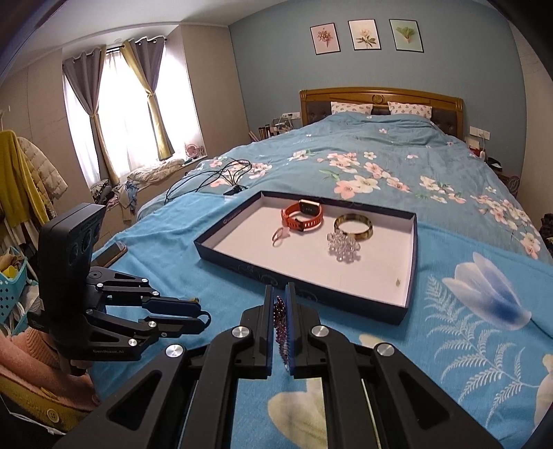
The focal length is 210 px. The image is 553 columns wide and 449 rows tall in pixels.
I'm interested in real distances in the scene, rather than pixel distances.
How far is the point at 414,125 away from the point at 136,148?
286.5 centimetres

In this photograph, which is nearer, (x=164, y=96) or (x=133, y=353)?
(x=133, y=353)

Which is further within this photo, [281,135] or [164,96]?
[164,96]

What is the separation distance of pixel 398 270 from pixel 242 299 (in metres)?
0.197

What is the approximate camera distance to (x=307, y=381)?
154 millimetres

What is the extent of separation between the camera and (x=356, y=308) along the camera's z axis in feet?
0.643

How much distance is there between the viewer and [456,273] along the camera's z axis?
203 millimetres

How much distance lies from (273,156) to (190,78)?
1885mm

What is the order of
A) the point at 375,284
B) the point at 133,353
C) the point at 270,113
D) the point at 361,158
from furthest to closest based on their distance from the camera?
the point at 270,113
the point at 361,158
the point at 375,284
the point at 133,353

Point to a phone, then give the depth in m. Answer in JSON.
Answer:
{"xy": [112, 254], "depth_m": 0.366}

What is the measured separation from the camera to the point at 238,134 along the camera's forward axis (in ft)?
8.791

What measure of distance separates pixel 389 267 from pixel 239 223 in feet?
0.869

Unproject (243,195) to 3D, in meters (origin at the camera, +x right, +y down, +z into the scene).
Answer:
(-0.107, -0.138, 0.656)

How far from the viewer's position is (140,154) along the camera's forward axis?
1.996 metres

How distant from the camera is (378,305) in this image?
0.176 meters

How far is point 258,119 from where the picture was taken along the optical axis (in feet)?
8.588

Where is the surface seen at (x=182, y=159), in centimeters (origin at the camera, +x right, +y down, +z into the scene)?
(-110.9, -93.0, 218.4)

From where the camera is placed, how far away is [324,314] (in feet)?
0.690
